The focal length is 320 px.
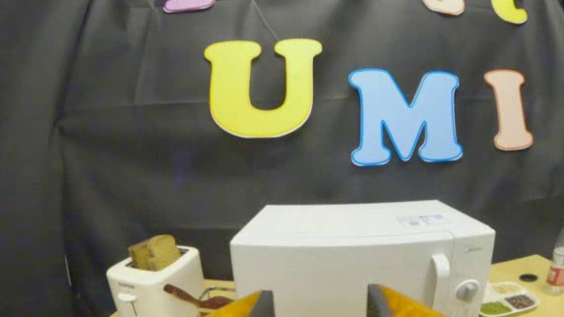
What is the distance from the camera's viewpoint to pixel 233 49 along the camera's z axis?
0.91 meters

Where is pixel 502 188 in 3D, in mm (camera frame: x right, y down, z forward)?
(750, 124, 882)

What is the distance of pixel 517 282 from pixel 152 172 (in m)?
1.11

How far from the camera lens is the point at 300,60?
3.025 ft

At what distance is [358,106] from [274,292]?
67.9 cm

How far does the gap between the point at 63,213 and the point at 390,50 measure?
1.23 metres

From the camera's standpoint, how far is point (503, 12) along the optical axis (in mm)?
921

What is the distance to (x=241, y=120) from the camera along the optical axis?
918mm

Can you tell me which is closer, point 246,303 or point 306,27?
point 246,303

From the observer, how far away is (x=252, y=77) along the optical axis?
931 millimetres

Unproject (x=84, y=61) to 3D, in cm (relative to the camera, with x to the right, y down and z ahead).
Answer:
(-68.4, -36.1, 87.0)

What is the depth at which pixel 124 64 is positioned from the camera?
0.89 m

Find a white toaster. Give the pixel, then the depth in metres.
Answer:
(154, 291), 0.500 metres

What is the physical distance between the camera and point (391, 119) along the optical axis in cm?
93.7

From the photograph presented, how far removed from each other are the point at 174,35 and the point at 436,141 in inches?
37.18

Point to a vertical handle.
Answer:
[440, 277]

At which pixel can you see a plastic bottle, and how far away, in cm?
[563, 254], 47.7 cm

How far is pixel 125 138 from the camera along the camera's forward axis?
2.899ft

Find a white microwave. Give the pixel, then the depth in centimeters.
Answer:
[336,262], 46.2 centimeters
